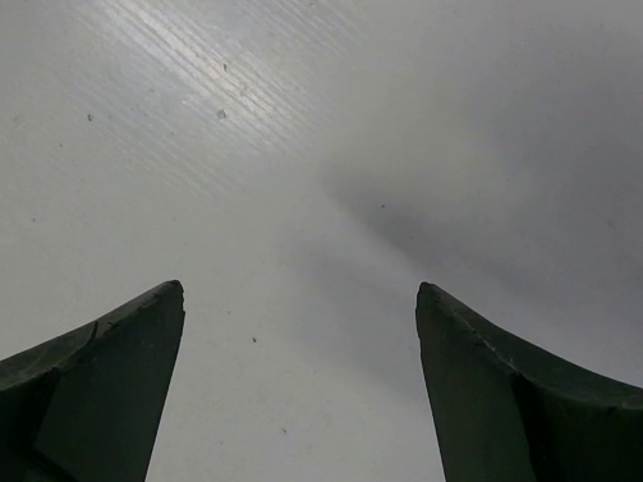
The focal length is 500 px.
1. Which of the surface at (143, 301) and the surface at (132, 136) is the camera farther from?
surface at (132, 136)
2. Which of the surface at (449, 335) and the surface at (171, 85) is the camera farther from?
surface at (171, 85)
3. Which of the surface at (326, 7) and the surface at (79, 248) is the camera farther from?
surface at (79, 248)
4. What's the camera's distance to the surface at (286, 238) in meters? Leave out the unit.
0.222
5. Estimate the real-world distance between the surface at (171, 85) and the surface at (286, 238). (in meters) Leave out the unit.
0.080
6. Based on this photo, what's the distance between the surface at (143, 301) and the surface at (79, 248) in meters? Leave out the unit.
0.151
